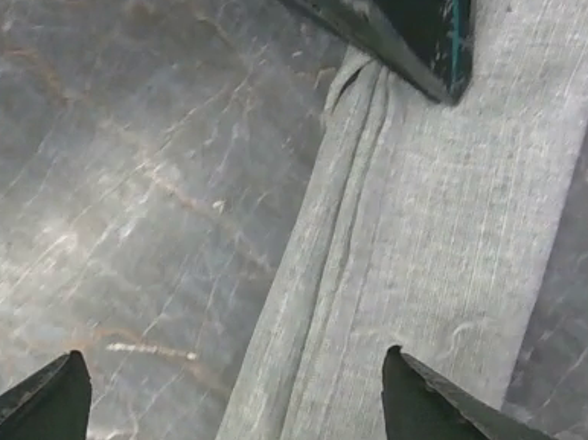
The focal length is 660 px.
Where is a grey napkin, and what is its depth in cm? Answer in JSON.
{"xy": [413, 264], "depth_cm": 22.9}
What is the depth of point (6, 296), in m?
0.246
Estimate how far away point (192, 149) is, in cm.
24.2
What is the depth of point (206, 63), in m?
0.241
